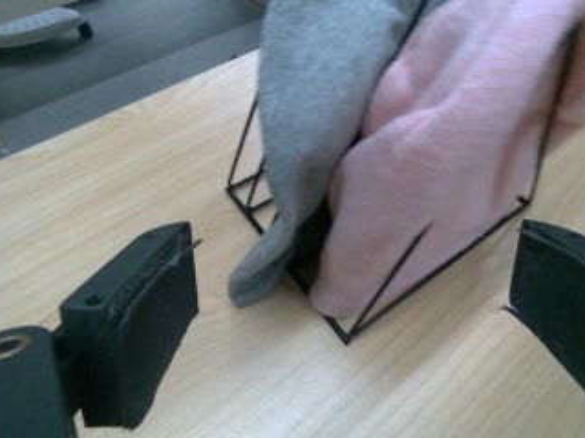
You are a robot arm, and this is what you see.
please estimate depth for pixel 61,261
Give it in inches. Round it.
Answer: 12 in.
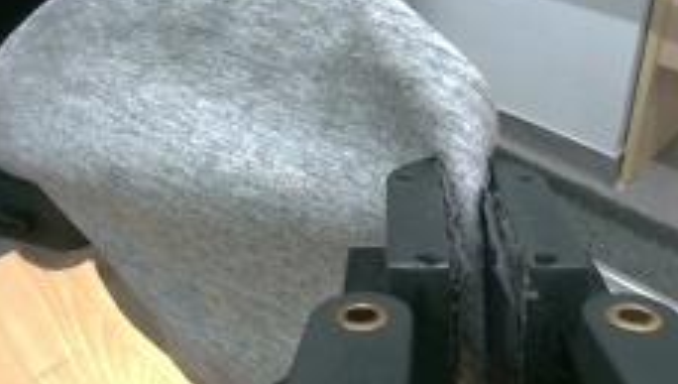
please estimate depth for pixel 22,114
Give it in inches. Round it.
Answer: 7 in.
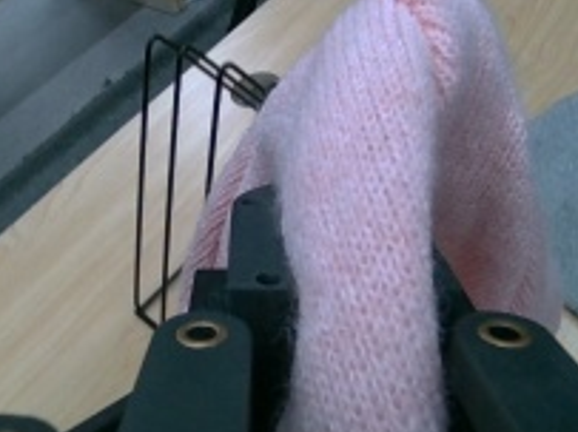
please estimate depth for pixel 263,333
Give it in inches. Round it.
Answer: 3 in.
